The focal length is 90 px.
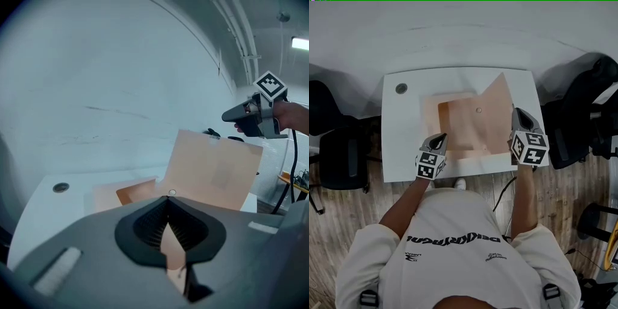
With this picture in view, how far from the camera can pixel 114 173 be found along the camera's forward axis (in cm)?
48.1

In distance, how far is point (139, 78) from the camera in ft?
1.406

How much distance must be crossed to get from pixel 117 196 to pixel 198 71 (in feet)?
3.832

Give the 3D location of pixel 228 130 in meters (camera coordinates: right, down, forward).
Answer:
(1.622, -0.530, 1.571)

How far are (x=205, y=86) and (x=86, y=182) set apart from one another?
1.260m

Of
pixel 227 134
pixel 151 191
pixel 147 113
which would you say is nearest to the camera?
pixel 151 191

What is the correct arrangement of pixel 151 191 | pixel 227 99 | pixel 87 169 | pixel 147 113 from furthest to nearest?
1. pixel 227 99
2. pixel 147 113
3. pixel 87 169
4. pixel 151 191

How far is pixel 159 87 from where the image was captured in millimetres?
506

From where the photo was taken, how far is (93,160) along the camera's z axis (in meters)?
0.431

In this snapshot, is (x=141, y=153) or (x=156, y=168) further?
(x=156, y=168)

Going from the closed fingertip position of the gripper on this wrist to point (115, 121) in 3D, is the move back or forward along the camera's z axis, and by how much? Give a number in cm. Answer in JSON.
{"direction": "forward", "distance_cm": 33.4}

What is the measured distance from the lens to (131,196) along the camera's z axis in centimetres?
31.2

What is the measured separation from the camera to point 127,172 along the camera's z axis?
0.517m

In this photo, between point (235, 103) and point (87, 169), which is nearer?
point (87, 169)

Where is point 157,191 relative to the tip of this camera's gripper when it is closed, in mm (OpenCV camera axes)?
(-14, 110, 272)

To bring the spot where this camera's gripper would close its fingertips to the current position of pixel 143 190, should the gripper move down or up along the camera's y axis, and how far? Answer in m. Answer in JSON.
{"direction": "down", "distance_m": 0.092}

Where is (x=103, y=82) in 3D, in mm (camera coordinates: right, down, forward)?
(-254, -342, 349)

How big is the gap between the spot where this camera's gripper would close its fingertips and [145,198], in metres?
0.256

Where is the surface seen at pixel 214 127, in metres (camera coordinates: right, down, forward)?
(0.818, -0.378, 1.074)

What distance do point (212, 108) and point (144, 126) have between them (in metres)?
0.964

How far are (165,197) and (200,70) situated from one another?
45.64 inches

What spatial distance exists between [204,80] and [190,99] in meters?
0.386

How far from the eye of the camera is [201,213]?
6.4 centimetres

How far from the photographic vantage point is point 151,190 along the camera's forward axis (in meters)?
0.374

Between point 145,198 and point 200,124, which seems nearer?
point 145,198

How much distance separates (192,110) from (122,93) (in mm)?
609

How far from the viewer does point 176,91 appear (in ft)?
1.924
